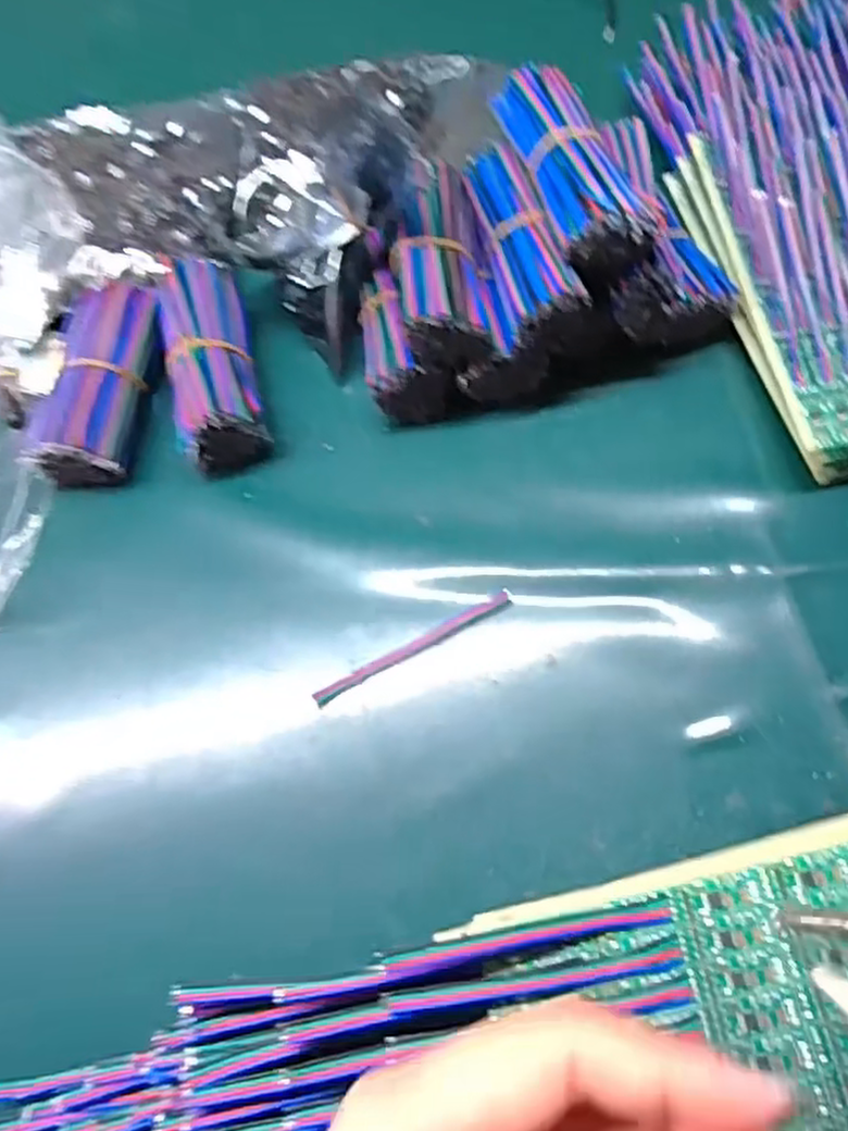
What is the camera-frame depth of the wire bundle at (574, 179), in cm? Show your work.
Edge pixels: (520, 66), (629, 278)
Actual size parallel to the image plane ≈ 10.9 cm
Size in the image = sqrt((629 - 520)^2 + (278 - 66)^2) = 238 px
Focal length ≈ 770 px
Distance = focal length * actual size / size in the image = 770 * 10.9 / 238 = 35.3 cm
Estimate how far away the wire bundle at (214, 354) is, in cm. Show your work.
Edge pixels: (187, 258), (232, 473)
Actual size parallel to the image plane ≈ 10.9 cm
Size in the image = sqrt((232 - 187)^2 + (473 - 258)^2) = 220 px
Distance = focal length * actual size / size in the image = 770 * 10.9 / 220 = 38.1 cm
